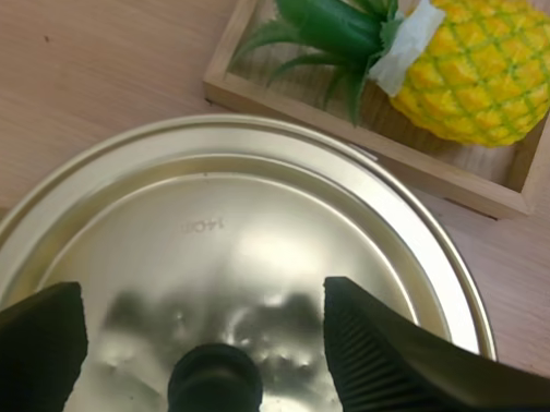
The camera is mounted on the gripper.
distance to pixel (387, 81) minus distance to the faint stamp at (201, 227) (inches): 1.4
front-most of pixel (230, 209), pixel (157, 0): pixel (230, 209)
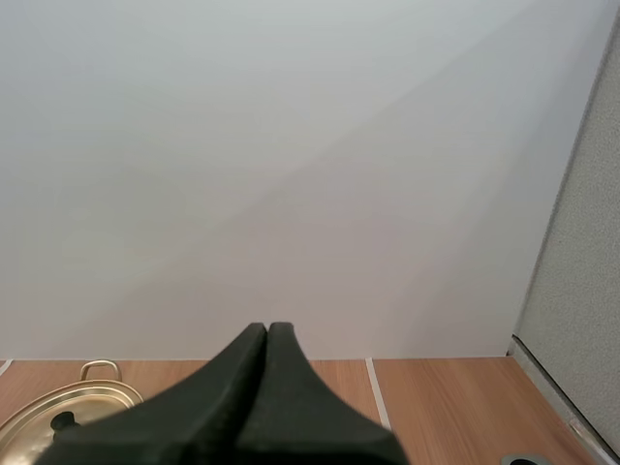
distance to the table at (436, 398) minus distance to pixel (60, 36) (inches): 6.1
front-most of the pot at (47, 420), pixel (572, 344): pot at (47, 420)
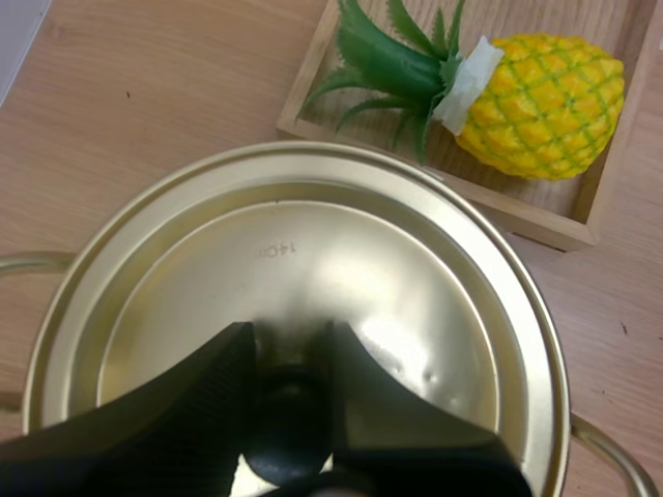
distance to pixel (125, 260) minus distance to the black knob at (283, 424) (inches): 0.9
front-most of the lid at (310, 238), pixel (154, 65): lid at (310, 238)
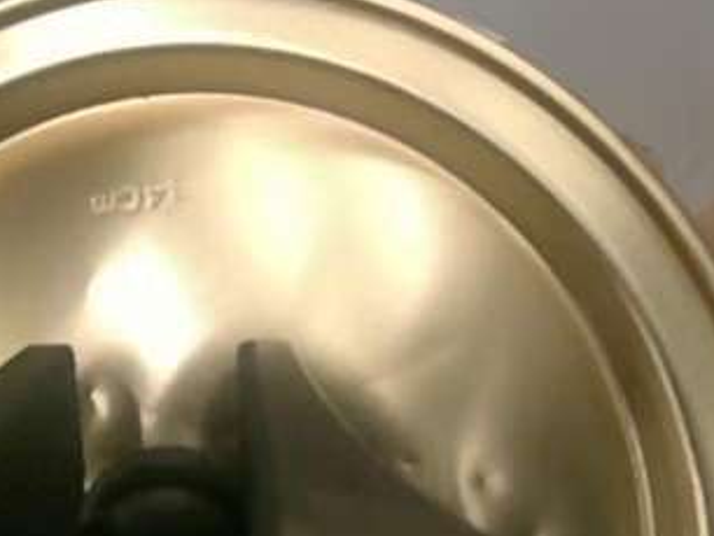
distance to the lid at (276, 182) minus distance to pixel (64, 481) (inches): 1.0
front-most of pixel (229, 108), pixel (565, 5): pixel (229, 108)
